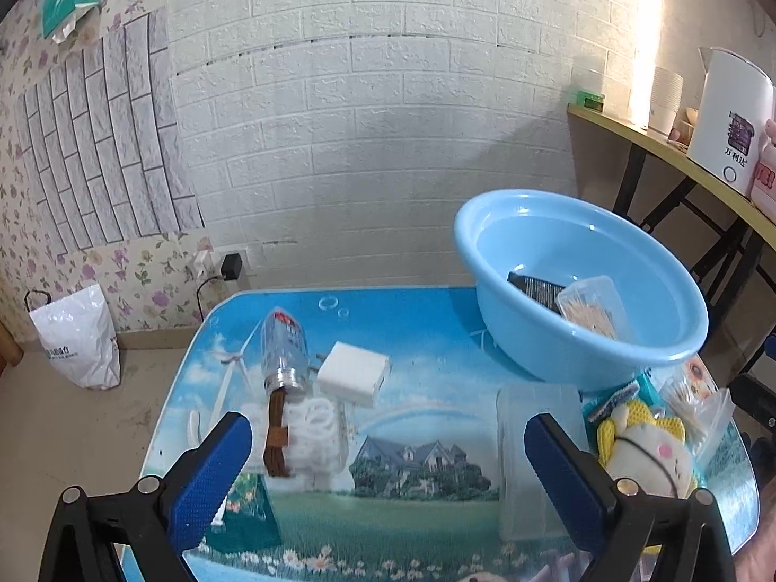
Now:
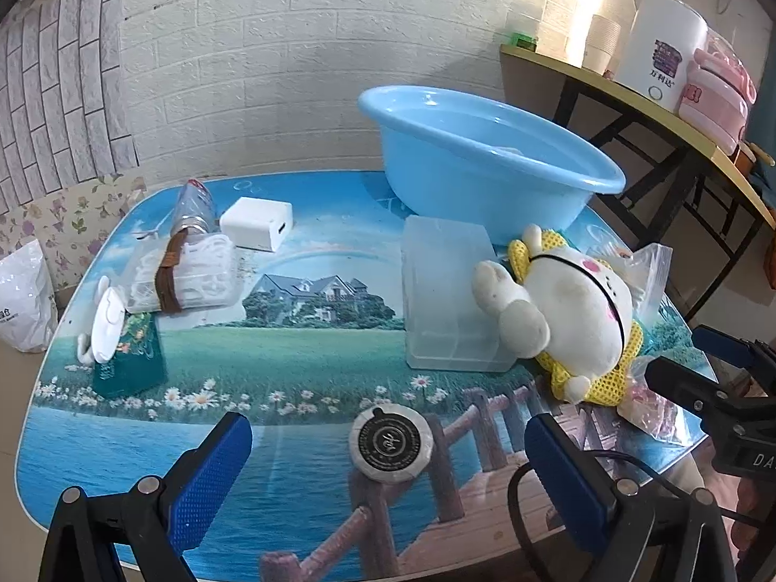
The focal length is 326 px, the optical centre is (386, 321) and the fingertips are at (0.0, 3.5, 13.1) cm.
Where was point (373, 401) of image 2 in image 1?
[469, 568]
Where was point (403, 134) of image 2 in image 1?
[502, 303]
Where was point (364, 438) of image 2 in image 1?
out of view
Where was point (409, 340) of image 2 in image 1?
[503, 516]
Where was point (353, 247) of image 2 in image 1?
[451, 404]
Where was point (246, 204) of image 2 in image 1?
[343, 355]
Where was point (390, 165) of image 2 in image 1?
[486, 313]
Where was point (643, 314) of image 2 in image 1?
[702, 457]
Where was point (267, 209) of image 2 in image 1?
[366, 364]
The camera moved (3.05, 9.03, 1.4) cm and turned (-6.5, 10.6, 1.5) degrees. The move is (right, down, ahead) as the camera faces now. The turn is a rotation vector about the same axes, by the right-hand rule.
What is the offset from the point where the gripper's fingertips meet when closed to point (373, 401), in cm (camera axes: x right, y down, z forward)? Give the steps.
In image 1: (469, 568)
Lens distortion: too large to triangulate
Depth ≈ 16.0 cm
Right of the camera = (x − centre x) × depth ÷ focal length = (373 − 386) × 16.0 ÷ 326 = -0.6 cm
Down from the camera = (y − centre y) × depth ÷ focal length = (401 − 321) × 16.0 ÷ 326 = 3.9 cm
From the fingertips = (right, down, depth) − fingertips = (-0.6, 3.9, 16.0) − (0.0, 3.5, 13.1) = (-0.6, 0.4, 2.9) cm
Would closing now pinch that exact spot? no
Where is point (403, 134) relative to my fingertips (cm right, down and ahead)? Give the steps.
In image 1: (502, 303)
Lens distortion: too large to triangulate
Depth ≈ 20.3 cm
Right of the camera ≈ 1.2 cm
Down from the camera ≈ -13.2 cm
From the fingertips = (right, down, depth) − fingertips = (1.2, -13.2, 20.3) − (0.0, 3.5, 13.1) = (1.2, -16.7, 7.2) cm
Would closing now pinch that exact spot? no
